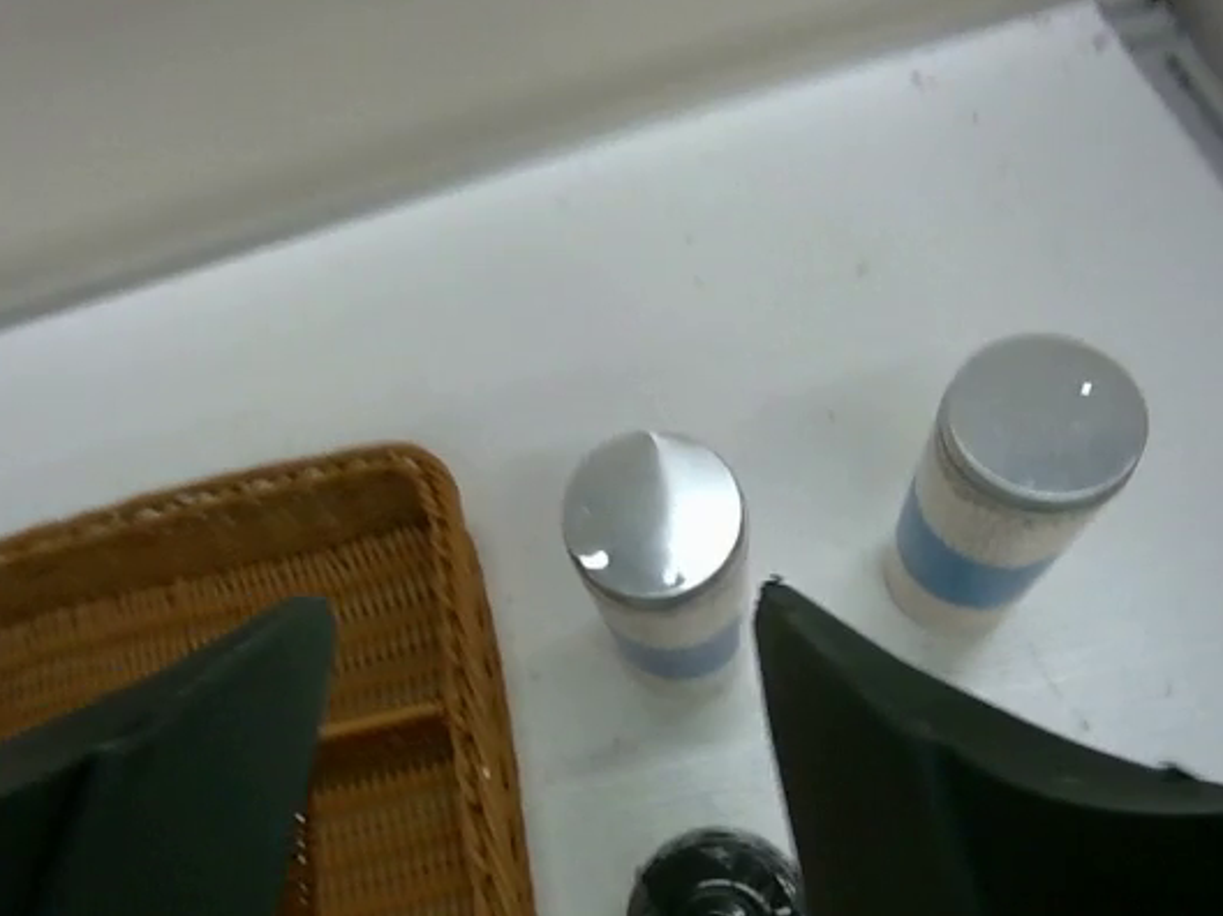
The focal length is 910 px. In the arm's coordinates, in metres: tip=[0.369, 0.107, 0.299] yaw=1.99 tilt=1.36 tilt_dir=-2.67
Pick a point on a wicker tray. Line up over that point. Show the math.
Wicker tray: pixel (463, 625)
Going straight down, the gripper lands at: (703, 831)
Error right in the picture ≈ -0.086 m
Error up in the picture ≈ 0.075 m
Picture right, in the arm's axes = (cos(yaw), sin(yaw)) = (cos(1.99), sin(1.99)) = (-0.407, 0.913)
Picture up, in the arm's axes = (-sin(yaw), cos(yaw)) = (-0.913, -0.407)
Move = error right × picture right + error up × picture up = -0.086 × (-0.407, 0.913) + 0.075 × (-0.913, -0.407) = (-0.033, -0.109) m
Goal = tip + move = (0.369, 0.107) + (-0.033, -0.109) = (0.336, -0.002) m
Length of the move = √((-0.033)² + (-0.109)²) = 0.114 m
Lined up before the move (within 0.02 m)? 0.114 ≥ 0.02, so no
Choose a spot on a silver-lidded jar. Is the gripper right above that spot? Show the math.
Silver-lidded jar: pixel (653, 521)
Going straight down, the gripper lands at: (703, 831)
Error right in the picture ≈ 0.004 m
Error up in the picture ≈ 0.071 m
Picture right, in the arm's axes = (cos(yaw), sin(yaw)) = (cos(1.99), sin(1.99)) = (-0.407, 0.913)
Picture up, in the arm's axes = (-sin(yaw), cos(yaw)) = (-0.913, -0.407)
Move = error right × picture right + error up × picture up = 0.004 × (-0.407, 0.913) + 0.071 × (-0.913, -0.407) = (-0.066, -0.025) m
Goal = tip + move = (0.369, 0.107) + (-0.066, -0.025) = (0.303, 0.082) m
Length of the move = √((-0.066)² + (-0.025)²) = 0.071 m
Lined up (within 0.02 m)? 0.071 ≥ 0.02, so no
